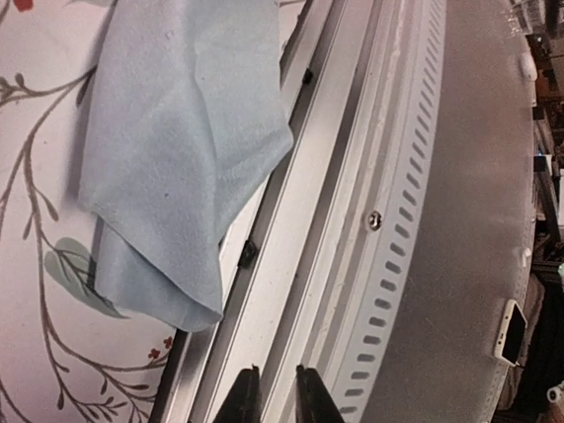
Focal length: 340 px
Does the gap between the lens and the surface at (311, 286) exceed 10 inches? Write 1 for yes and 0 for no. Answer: 0
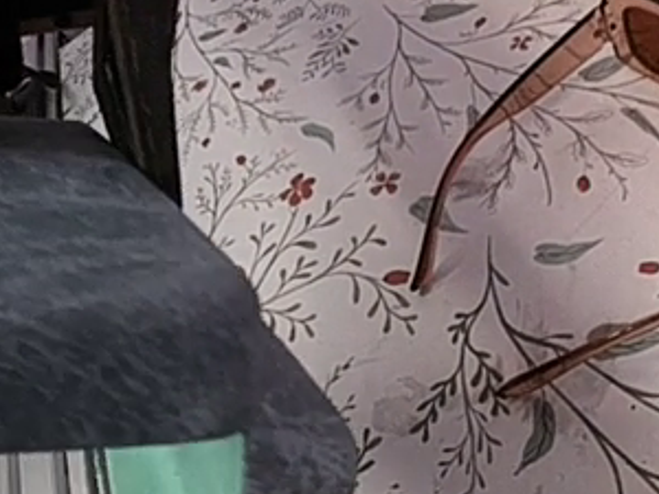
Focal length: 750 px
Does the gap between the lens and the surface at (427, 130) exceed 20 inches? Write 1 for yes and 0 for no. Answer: 0
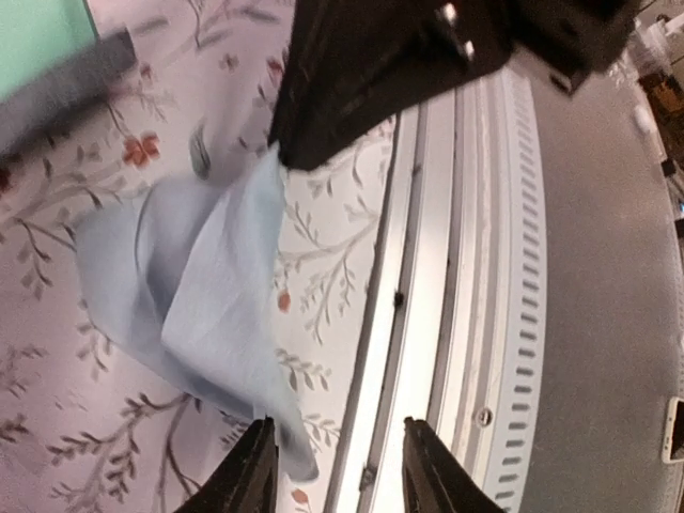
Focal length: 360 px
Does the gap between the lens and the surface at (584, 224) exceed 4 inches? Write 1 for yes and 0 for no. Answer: 1
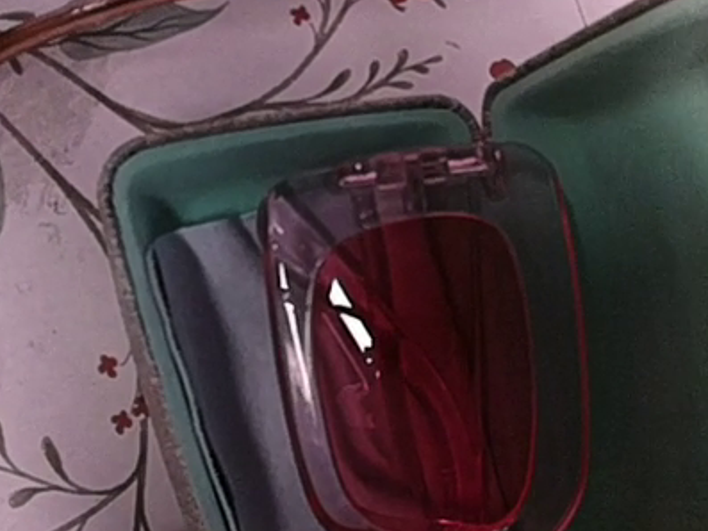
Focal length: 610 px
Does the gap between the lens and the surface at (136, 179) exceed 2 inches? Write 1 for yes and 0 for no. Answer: 1
